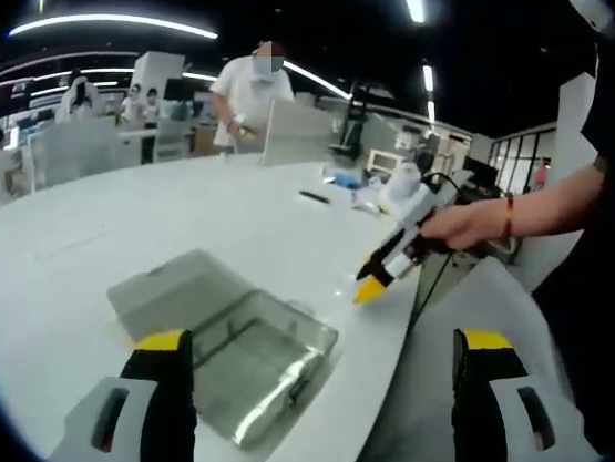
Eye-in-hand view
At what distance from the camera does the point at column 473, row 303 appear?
8.9 in
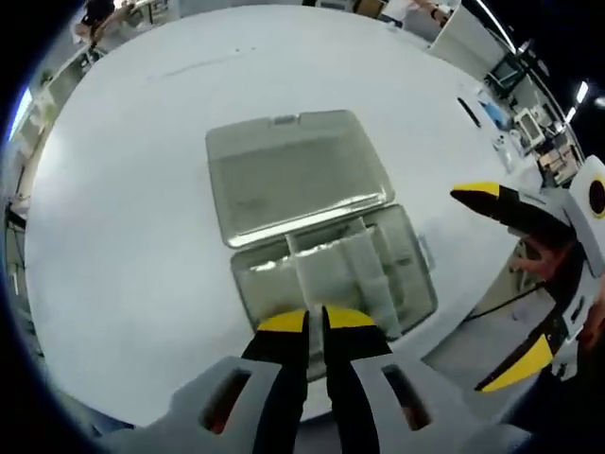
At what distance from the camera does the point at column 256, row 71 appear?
10.6 in
